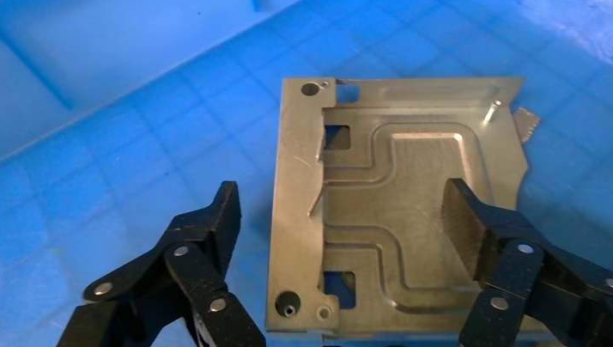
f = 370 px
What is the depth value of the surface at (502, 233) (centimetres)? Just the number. 11.8
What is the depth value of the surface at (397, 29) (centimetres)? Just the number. 25.4
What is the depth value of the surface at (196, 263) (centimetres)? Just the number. 10.8
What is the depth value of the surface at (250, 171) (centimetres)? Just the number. 20.8
